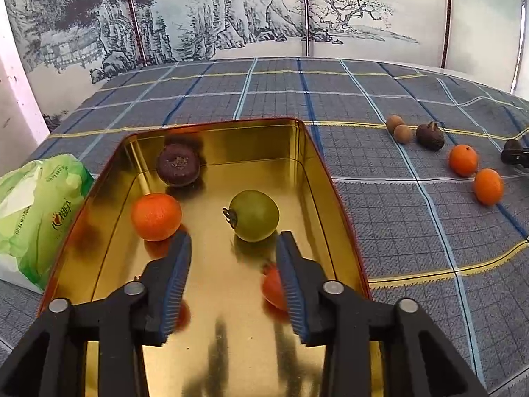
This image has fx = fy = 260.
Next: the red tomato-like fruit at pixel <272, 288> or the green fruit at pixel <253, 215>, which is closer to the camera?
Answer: The closer one is the red tomato-like fruit.
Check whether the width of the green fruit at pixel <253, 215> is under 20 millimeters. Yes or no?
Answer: No
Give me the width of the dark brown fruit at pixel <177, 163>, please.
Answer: It's about 42 millimeters across.
